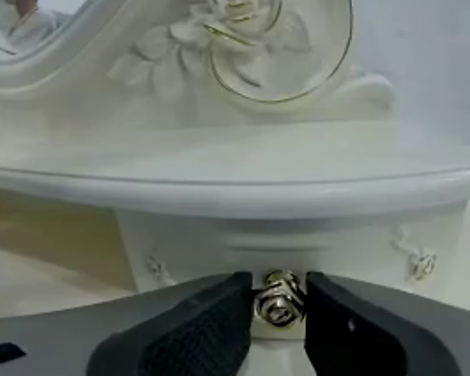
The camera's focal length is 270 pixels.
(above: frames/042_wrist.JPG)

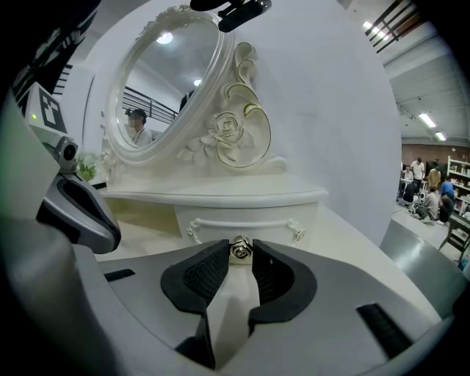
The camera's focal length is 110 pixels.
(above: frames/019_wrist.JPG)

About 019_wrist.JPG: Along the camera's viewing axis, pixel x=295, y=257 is 6.6 centimetres out.
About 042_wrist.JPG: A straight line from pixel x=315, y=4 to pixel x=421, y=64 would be 9.8 centimetres long.
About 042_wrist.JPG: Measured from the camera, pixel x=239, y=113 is 20.2 centimetres away.
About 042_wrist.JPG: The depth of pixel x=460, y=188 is 8.2 centimetres.
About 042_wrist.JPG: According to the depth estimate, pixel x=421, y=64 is 16.5 centimetres from the camera.
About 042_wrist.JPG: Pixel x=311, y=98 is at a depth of 18.1 centimetres.
